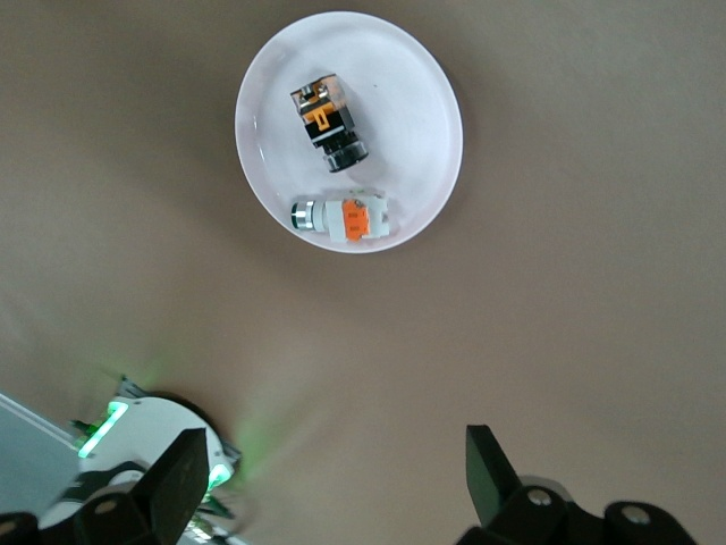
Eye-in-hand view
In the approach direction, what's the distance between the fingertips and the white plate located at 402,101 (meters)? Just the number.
0.185
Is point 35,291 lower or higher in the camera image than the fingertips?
higher
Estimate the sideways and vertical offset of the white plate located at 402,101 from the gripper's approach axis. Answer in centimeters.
right by 4.0 and up by 16.9
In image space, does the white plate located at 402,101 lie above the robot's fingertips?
yes
